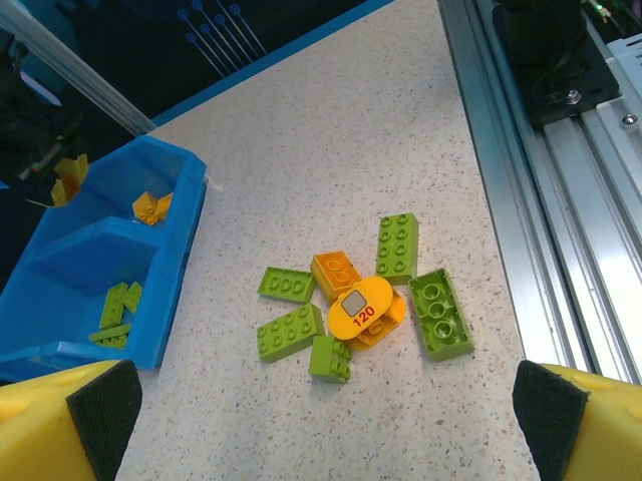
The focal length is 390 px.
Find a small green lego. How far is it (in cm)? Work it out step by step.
Pixel: (397, 246)
Edge pixels: (395, 285), (399, 215)
Apparent span = √((399 - 395)² + (285 - 215)²) = 70 px
True span ≈ 6.5 cm
Depth = focal length · true span / apparent span = 390 · 6.5 / 70 = 36.2 cm
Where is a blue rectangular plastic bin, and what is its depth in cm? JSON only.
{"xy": [87, 246], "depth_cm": 48.4}
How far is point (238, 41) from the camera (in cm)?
74.2
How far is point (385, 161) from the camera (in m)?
0.435
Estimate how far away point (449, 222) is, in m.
0.354
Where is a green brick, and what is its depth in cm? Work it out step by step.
Pixel: (444, 328)
Edge pixels: (428, 274), (452, 356)
Apparent span = √((452 - 428)² + (356 - 274)²) = 85 px
True span ≈ 6.6 cm
Depth = focal length · true span / apparent span = 390 · 6.6 / 85 = 30.3 cm
